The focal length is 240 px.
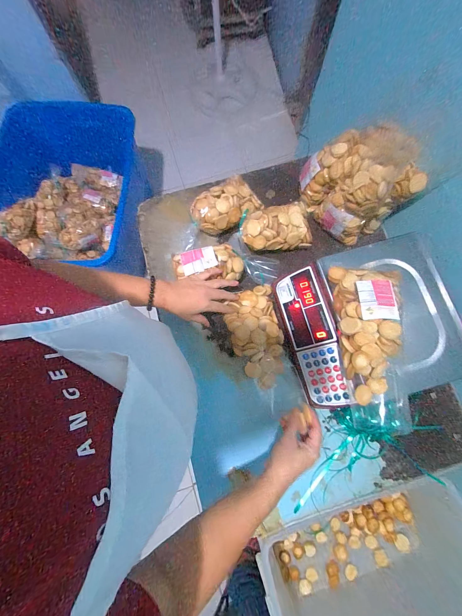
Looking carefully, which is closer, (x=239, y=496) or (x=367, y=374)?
(x=239, y=496)

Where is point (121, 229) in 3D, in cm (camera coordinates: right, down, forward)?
(-43.7, -31.3, 97.6)

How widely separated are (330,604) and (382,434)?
0.750 m

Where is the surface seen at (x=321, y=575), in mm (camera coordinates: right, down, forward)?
(253, 747, 682)

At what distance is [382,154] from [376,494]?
0.703 m

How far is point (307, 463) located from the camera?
395 millimetres

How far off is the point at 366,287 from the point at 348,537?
0.739 m

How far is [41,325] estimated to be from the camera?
19.9cm

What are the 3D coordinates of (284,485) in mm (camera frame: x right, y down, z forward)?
(83, 276, 380)

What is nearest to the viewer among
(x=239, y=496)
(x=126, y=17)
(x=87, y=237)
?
(x=239, y=496)

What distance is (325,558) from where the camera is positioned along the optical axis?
26.64 inches

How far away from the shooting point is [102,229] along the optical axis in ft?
3.603

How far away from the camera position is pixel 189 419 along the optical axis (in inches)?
15.57

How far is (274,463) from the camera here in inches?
15.87

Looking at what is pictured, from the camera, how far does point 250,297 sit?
1.796 feet

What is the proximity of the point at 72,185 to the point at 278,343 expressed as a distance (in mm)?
1299

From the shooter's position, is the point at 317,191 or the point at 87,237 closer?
the point at 317,191

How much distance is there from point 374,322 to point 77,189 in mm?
1408

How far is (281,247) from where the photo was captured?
1.896ft

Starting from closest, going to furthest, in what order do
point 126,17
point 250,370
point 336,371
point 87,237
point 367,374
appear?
point 367,374 < point 336,371 < point 250,370 < point 126,17 < point 87,237

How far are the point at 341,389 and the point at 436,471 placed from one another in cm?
28.3

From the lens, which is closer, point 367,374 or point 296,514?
point 367,374

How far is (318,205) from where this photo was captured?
0.606m
